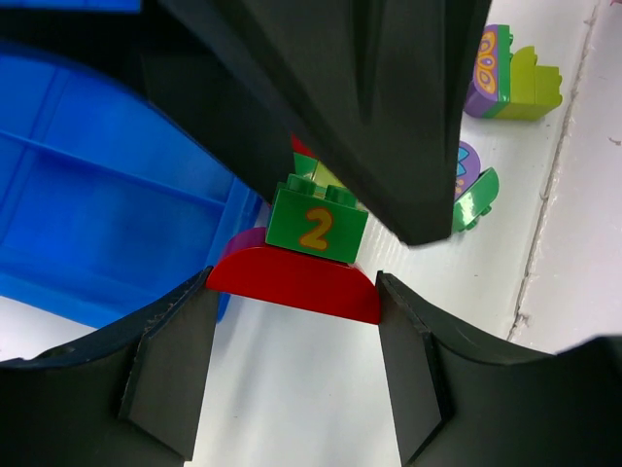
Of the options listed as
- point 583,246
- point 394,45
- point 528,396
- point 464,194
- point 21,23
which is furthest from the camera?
point 583,246

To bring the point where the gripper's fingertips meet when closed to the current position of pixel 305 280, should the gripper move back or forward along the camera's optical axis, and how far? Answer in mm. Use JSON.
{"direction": "back", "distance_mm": 19}

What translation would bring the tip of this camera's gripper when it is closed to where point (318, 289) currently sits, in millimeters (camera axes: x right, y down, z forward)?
(8, 1, -17)

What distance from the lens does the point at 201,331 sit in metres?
0.125

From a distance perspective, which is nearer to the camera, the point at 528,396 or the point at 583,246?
the point at 528,396

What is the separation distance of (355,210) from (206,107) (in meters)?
0.070

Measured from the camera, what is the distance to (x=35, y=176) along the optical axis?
0.994 ft

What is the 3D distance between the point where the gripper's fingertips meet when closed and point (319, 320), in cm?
15.7

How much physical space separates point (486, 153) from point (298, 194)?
0.246 metres

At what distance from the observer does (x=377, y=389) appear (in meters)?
0.293

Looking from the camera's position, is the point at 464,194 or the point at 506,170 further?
the point at 506,170

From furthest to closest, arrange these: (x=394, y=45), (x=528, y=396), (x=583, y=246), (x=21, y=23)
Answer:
1. (x=583, y=246)
2. (x=21, y=23)
3. (x=394, y=45)
4. (x=528, y=396)

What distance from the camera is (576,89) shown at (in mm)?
317

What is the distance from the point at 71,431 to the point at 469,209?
0.887 feet

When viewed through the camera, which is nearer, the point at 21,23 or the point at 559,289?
the point at 21,23

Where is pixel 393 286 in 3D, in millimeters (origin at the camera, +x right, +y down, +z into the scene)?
(26, 17, 126)

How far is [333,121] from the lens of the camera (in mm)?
66

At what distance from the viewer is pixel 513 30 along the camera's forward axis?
32.5cm

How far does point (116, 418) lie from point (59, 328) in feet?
0.905

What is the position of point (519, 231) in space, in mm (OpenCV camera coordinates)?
(166, -2, 307)

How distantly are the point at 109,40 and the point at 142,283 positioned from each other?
8.21 inches

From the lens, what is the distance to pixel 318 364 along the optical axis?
0.965 ft

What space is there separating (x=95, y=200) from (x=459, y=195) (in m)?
0.282

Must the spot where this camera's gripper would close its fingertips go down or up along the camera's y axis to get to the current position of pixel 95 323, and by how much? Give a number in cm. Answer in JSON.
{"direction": "down", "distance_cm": 3.3}

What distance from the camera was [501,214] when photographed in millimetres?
309

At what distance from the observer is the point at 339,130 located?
0.067 metres

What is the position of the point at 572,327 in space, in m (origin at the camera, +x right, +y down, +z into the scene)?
(0.202, 0.073, 0.295)
